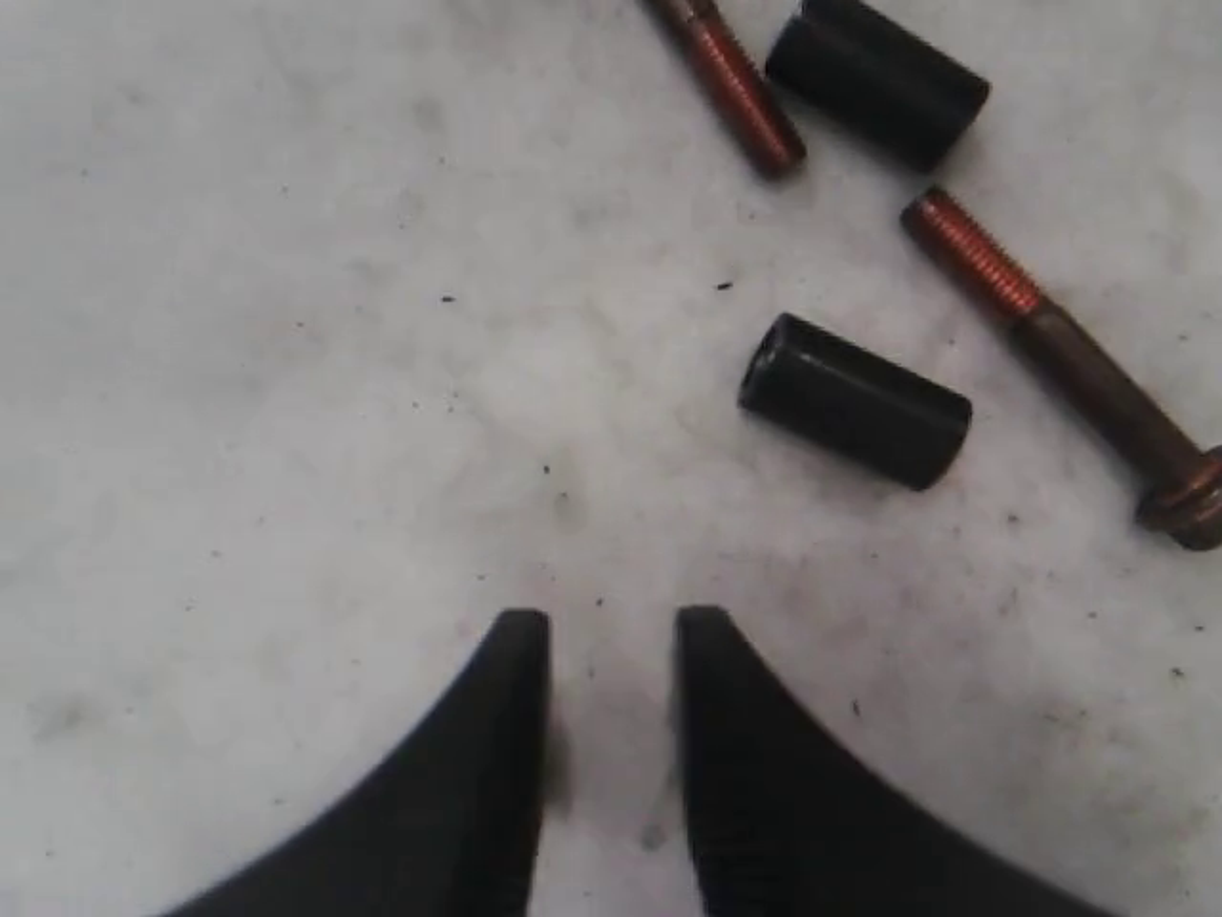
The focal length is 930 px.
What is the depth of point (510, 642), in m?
0.103
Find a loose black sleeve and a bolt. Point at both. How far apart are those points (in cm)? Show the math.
Loose black sleeve: pixel (856, 402), depth ~ 14.9 cm
Bolt: pixel (1070, 365), depth ~ 15.8 cm
Offset in the image plane ~ 3.9 cm
Depth offset = 15.8 - 14.9 = 0.9 cm
Distance = sqrt(offset in the image plane**2 + depth offset**2) = sqrt(3.9**2 + 0.9**2) = 4.0 cm
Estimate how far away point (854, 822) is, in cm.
7.2
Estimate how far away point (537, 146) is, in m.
0.161
